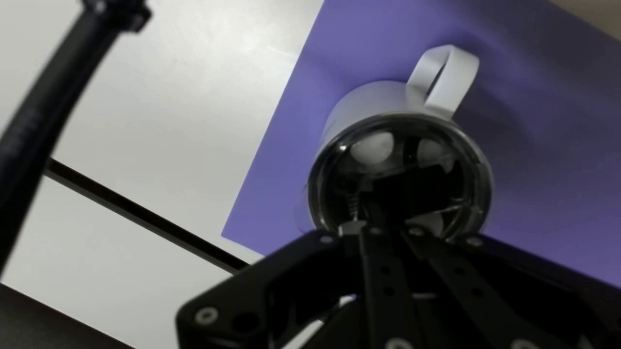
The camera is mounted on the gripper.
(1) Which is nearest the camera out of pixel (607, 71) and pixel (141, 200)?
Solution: pixel (607, 71)
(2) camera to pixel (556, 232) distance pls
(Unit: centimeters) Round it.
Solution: 27
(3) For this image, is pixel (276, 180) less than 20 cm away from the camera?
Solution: No
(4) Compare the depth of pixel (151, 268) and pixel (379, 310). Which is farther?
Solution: pixel (151, 268)
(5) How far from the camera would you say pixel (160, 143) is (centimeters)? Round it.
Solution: 28
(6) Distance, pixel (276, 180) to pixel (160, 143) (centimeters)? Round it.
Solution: 10
